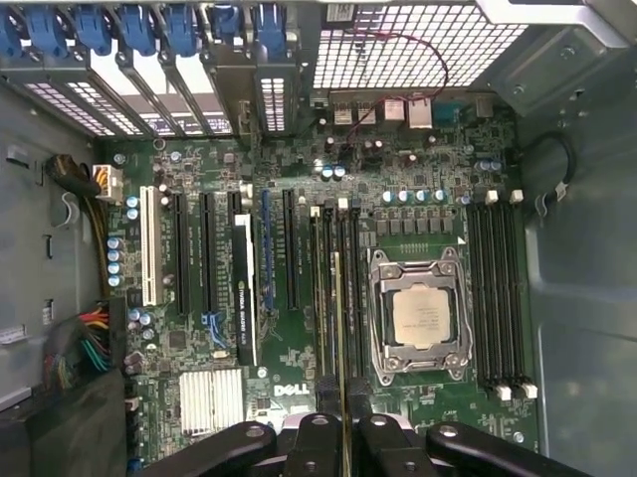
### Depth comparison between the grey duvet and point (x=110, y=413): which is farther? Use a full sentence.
I can't see the grey duvet here.

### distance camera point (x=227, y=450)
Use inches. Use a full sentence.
The camera sees point (x=227, y=450) at a depth of 3.8 inches.

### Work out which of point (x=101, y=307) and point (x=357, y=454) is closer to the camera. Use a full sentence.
Between point (x=101, y=307) and point (x=357, y=454), the one more in the foreground is point (x=357, y=454).

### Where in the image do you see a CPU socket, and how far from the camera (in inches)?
(x=420, y=316), 11.6 inches

